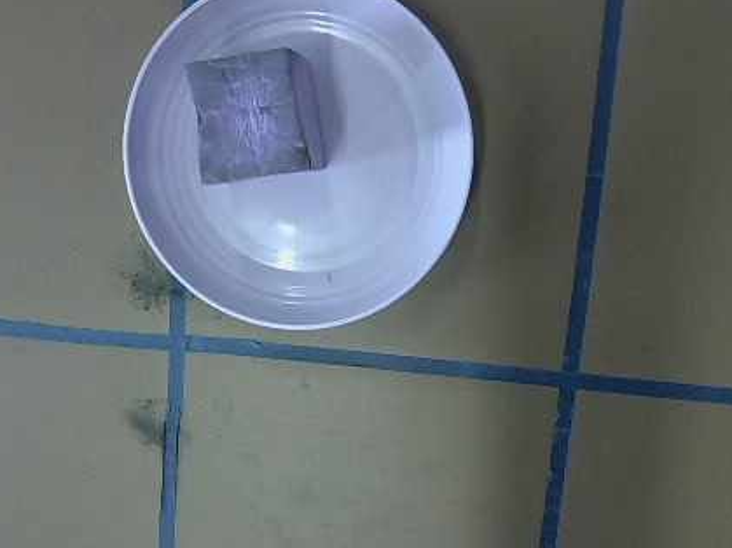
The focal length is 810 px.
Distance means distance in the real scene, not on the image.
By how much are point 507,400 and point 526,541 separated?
9.1 cm

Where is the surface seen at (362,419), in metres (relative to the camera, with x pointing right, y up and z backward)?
(-0.002, -0.090, -0.497)

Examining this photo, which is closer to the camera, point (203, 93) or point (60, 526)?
point (203, 93)

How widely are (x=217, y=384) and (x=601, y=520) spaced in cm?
25.1

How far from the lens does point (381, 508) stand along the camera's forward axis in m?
0.503

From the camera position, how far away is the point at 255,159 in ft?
1.377

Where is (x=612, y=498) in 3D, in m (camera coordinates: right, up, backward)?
(0.150, -0.137, -0.489)

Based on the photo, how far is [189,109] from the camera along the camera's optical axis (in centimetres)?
47.4

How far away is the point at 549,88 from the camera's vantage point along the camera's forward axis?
1.518ft

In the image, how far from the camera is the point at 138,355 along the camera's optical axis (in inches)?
19.85

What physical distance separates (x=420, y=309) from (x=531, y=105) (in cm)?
13.5

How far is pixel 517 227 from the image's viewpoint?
47.4 cm

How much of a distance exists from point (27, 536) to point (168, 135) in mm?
282

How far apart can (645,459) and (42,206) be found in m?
0.398

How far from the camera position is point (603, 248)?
1.545 ft

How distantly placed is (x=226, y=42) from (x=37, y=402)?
25.6cm

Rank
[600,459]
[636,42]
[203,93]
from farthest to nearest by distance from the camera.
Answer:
1. [600,459]
2. [636,42]
3. [203,93]

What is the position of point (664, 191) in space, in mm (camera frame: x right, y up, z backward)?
(170, 47, -464)

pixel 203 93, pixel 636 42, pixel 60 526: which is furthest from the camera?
pixel 60 526

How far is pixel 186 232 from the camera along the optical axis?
478 millimetres

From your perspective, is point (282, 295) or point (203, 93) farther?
point (282, 295)

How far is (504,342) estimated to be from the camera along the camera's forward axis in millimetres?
483
